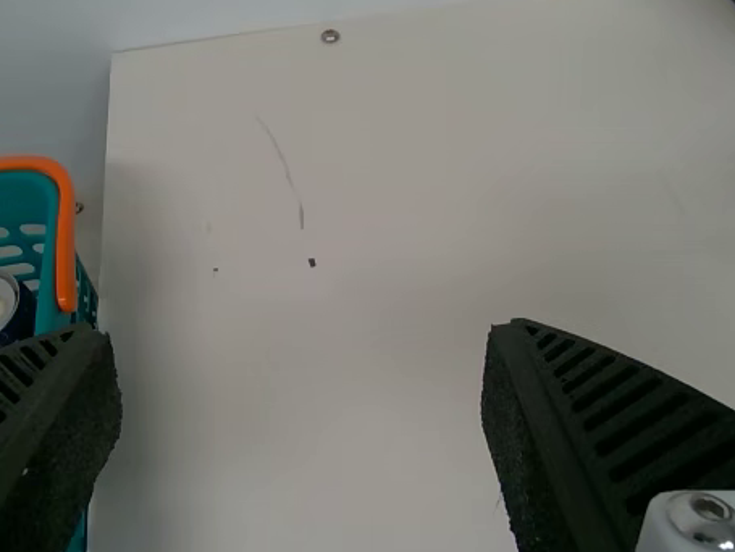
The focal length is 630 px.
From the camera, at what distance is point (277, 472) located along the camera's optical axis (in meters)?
0.314

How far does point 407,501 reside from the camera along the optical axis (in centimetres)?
30.6

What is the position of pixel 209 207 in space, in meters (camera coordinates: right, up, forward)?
(-0.102, 0.044, 0.403)

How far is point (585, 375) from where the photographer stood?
10.1cm

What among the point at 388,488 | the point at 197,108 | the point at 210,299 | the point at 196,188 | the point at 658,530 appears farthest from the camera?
the point at 197,108

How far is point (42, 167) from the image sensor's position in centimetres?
35.6

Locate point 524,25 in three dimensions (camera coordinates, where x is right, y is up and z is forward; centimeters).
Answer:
(12.1, 19.4, 49.1)

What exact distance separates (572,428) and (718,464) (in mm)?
18

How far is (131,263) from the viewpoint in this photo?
38.2 cm

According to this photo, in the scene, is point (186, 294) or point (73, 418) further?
point (186, 294)

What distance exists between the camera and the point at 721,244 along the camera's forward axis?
1.255ft

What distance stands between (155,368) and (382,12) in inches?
12.98

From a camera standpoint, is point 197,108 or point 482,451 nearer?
point 482,451

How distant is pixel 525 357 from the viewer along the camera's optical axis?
0.357 ft

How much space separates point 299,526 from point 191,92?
1.037ft

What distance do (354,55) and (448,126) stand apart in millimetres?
99

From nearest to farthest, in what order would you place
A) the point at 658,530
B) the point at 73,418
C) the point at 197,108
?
the point at 658,530 < the point at 73,418 < the point at 197,108

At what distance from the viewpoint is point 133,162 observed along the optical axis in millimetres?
425

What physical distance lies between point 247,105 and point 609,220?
0.257 metres

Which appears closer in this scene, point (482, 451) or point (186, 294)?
point (482, 451)

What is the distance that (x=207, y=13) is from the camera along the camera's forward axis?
0.473m

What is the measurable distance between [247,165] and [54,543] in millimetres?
353

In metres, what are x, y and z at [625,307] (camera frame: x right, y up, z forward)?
(0.146, -0.018, 0.361)
